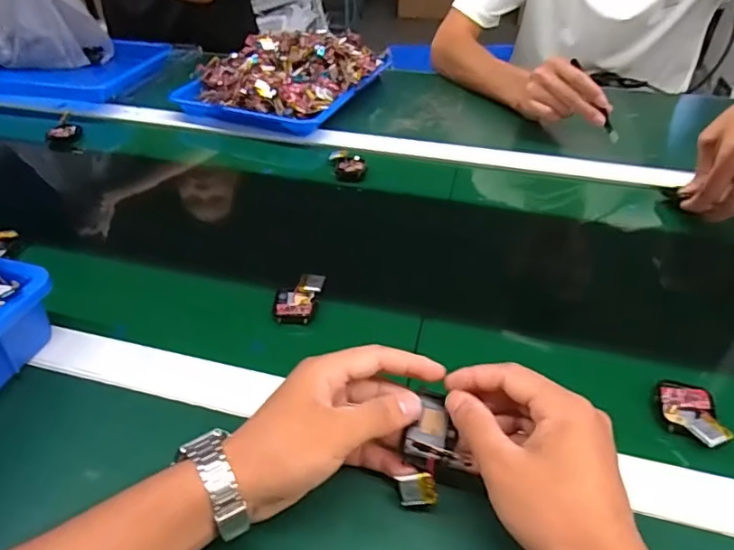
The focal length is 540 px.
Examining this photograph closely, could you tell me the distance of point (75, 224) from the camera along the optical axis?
1038 mm

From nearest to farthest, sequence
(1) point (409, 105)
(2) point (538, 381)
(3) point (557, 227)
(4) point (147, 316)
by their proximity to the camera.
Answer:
(2) point (538, 381), (4) point (147, 316), (1) point (409, 105), (3) point (557, 227)

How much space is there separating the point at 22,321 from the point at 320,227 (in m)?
1.020

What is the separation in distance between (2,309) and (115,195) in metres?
0.732

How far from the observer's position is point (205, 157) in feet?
2.652

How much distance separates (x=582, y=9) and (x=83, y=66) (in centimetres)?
82.0

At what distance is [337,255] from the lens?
1425 mm

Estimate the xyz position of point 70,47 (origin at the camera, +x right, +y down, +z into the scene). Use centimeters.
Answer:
(-47.8, -36.8, 85.3)

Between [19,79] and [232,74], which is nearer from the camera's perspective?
[232,74]

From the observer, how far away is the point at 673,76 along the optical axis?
94.2 centimetres

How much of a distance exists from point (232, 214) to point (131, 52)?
0.497 m

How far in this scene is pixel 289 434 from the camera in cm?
28.7

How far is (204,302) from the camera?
2.321ft

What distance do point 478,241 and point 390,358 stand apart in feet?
3.374

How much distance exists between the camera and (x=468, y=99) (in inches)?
32.69

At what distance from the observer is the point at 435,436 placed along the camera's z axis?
0.347m

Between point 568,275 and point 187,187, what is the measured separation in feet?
3.018

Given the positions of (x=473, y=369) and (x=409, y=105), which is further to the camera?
(x=409, y=105)

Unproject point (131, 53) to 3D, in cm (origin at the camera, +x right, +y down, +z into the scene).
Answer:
(-41.8, -39.3, 94.1)

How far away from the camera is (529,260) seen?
1.126 metres

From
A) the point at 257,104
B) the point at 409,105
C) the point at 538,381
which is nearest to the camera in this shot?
the point at 538,381

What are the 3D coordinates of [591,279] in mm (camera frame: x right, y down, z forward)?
(421, 8, 1037)

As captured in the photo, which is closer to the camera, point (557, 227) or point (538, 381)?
point (538, 381)
